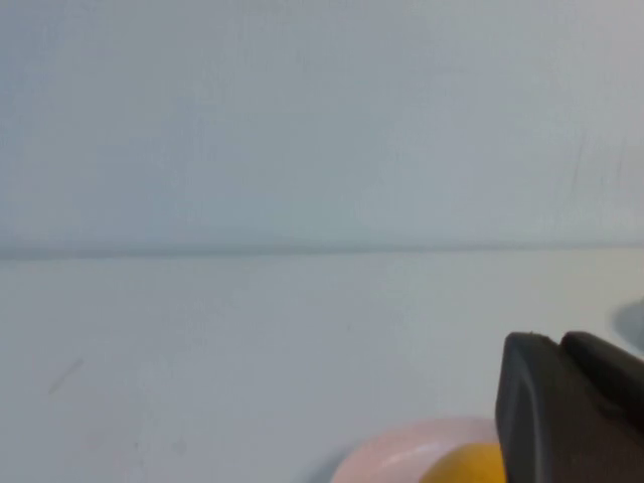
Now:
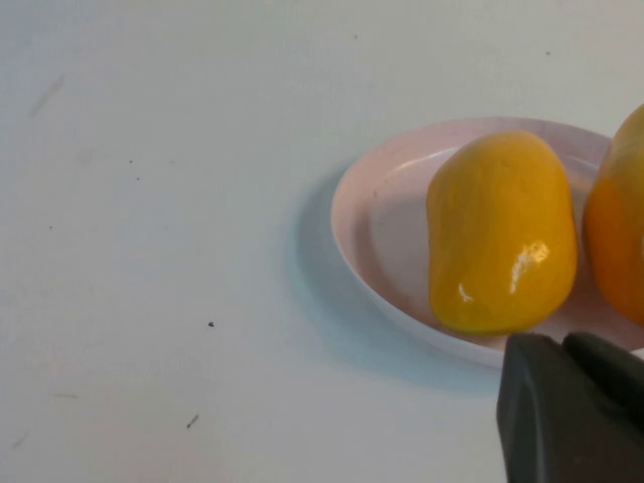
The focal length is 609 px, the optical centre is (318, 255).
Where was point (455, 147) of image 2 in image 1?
[436, 457]
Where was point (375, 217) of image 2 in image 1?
out of view
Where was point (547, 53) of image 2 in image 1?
hidden
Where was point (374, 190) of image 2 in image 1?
out of view
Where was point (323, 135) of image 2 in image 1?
[314, 437]
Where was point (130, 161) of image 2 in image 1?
[131, 460]
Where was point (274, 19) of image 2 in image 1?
[273, 319]
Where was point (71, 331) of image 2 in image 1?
out of view
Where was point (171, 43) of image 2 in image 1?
[181, 339]
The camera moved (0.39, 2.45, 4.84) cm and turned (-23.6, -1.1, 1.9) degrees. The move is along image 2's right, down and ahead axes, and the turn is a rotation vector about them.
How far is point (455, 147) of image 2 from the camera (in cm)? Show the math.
Same point in image 1: (436, 457)
Lens distortion: small
Corrected for the turn = (436, 457) rotated by (23.6, 1.1, -1.9) degrees = (445, 195)
Disparity in y = 195 - 147 = 48 px
Pixels from centre = 195 - 255 = -60 px
Depth = (focal length * move down - pixels from centre * move ahead) / disparity = (609 * 2.45 - (-60) * 4.84) / 48 = (1492.05 - (-290.4)) / 48 = 1782.45 / 48 = 37.1 cm
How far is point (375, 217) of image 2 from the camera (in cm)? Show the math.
Same point in image 1: out of view, so can't triangulate
Depth ~ 34.0 cm
